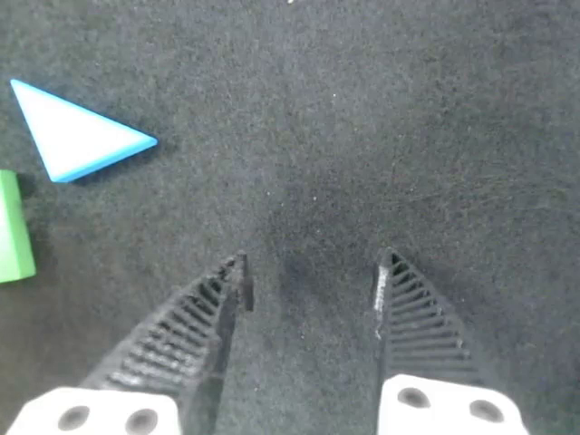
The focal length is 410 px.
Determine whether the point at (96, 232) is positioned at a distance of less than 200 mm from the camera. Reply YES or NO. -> YES
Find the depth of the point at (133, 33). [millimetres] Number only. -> 134
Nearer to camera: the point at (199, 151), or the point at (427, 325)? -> point at (427, 325)
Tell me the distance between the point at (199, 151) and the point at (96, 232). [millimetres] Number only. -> 45
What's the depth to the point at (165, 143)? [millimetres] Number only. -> 135
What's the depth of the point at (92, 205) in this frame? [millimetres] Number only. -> 139
